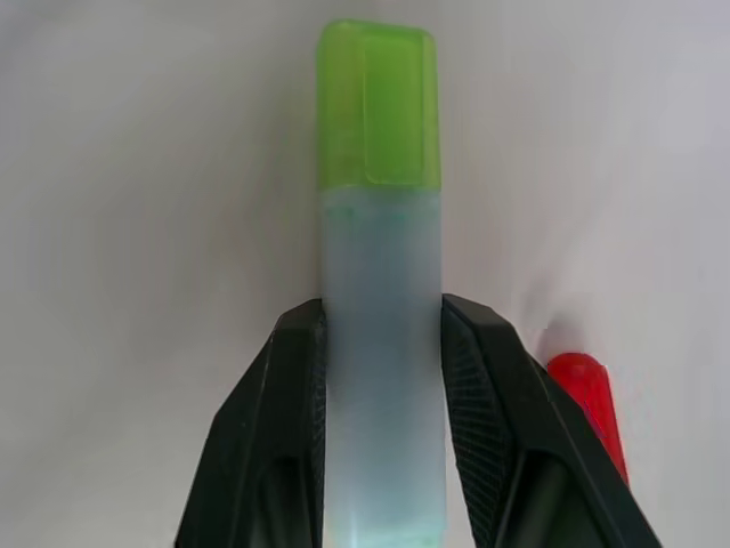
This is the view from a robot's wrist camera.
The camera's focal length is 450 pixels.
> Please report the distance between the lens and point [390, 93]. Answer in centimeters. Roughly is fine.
8 centimeters
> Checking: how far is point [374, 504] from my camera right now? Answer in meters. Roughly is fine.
0.09 meters
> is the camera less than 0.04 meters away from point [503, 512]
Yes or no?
no
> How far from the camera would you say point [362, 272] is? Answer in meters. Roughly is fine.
0.09 meters
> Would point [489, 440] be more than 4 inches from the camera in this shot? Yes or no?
no
